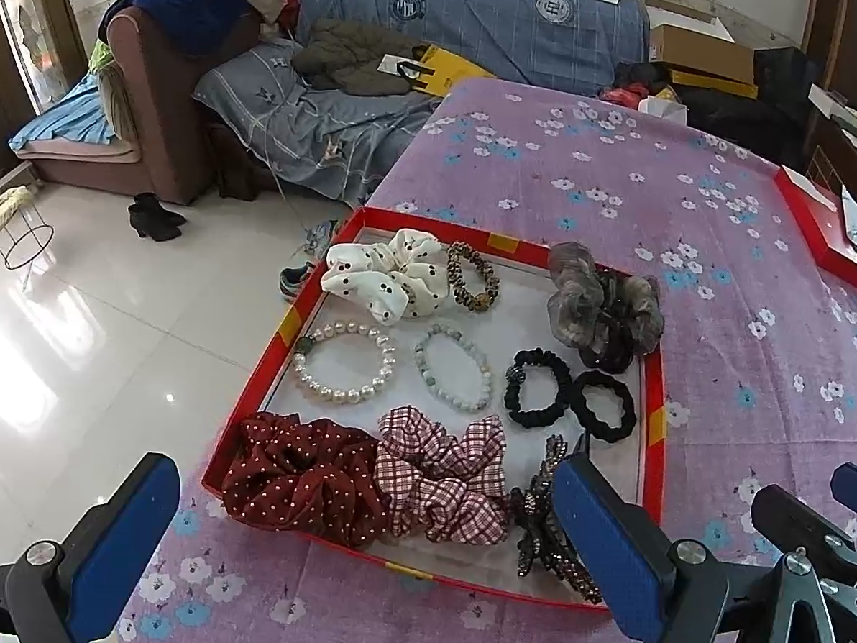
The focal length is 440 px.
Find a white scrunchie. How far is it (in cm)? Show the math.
Position in the image: (372, 275)
Edges: (327, 291), (446, 265)
Apparent size = √((446 - 327)² + (291 - 265)²) = 122 px
Physical size ≈ 9.0 cm
Depth = focal length × physical size / apparent size = 440 × 9.0 / 122 = 32.5 cm
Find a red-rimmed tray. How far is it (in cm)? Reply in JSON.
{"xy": [468, 567], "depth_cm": 22.0}
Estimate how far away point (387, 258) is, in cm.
33.0
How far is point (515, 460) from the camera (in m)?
0.26
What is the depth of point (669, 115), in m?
0.93
